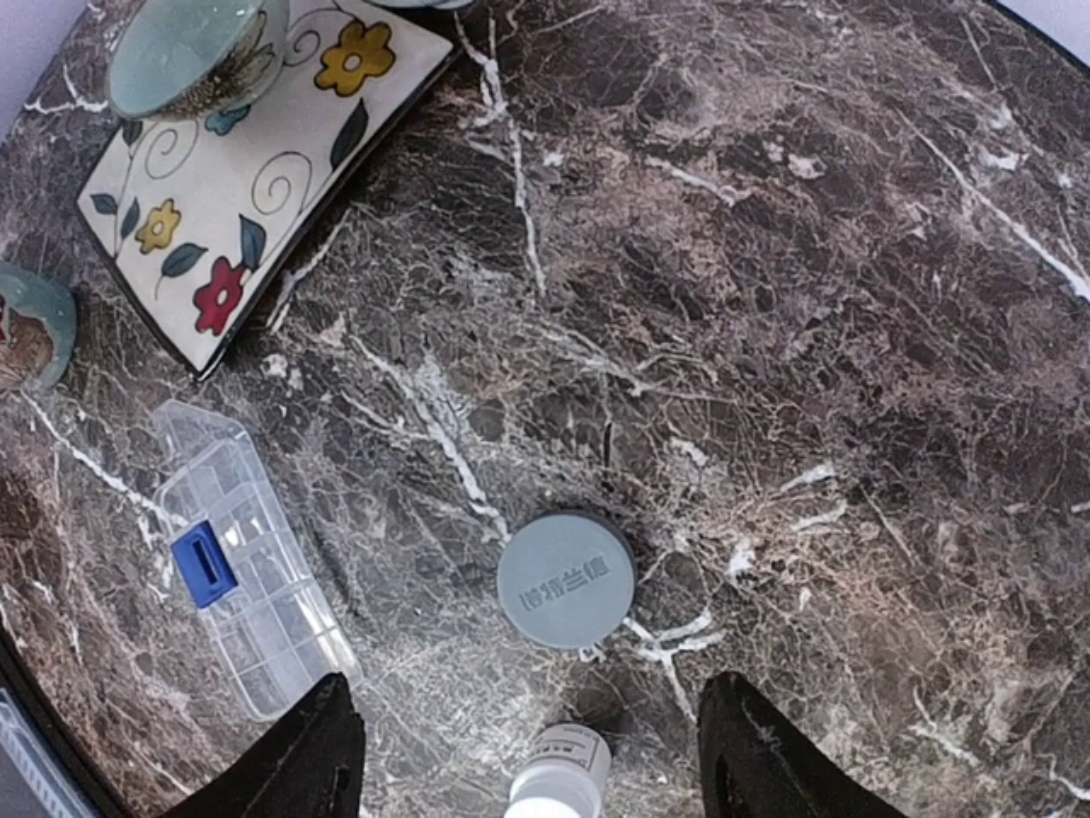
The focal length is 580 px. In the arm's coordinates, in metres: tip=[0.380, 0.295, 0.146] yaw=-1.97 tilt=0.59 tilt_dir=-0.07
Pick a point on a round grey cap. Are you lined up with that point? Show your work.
Round grey cap: at (566, 583)
Where the gripper would land: (598, 588)
Offset right in the picture: about -0.012 m
Offset up in the picture: about 0.002 m
Picture right, in the arm's axes = (cos(yaw), sin(yaw)) = (cos(-1.97), sin(-1.97)) = (-0.389, -0.921)
Picture up, in the arm's axes = (-sin(yaw), cos(yaw)) = (0.921, -0.389)
Move = offset right * picture right + offset up * picture up = -0.012 * (-0.389, -0.921) + 0.002 * (0.921, -0.389) = (0.007, 0.010) m
Goal = tip + move = (0.380, 0.295) + (0.007, 0.010) = (0.387, 0.305) m
Distance to move = sqrt(0.007^2 + 0.010^2) = 0.012 m
Lined up (within 0.02 m)? 0.012 < 0.02, so yes
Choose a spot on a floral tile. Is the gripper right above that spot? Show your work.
Floral tile: at (195, 208)
Where the gripper would land: (598, 588)
Offset right in the picture: about -0.217 m
Offset up in the picture: about 0.184 m
Picture right, in the arm's axes = (cos(yaw), sin(yaw)) = (cos(-1.97), sin(-1.97)) = (-0.389, -0.921)
Picture up, in the arm's axes = (-sin(yaw), cos(yaw)) = (0.921, -0.389)
Move = offset right * picture right + offset up * picture up = -0.217 * (-0.389, -0.921) + 0.184 * (0.921, -0.389) = (0.254, 0.128) m
Goal = tip + move = (0.380, 0.295) + (0.254, 0.128) = (0.634, 0.423) m
Distance to move = sqrt(0.254^2 + 0.128^2) = 0.284 m
Lined up (within 0.02 m)? 0.284 >= 0.02, so no
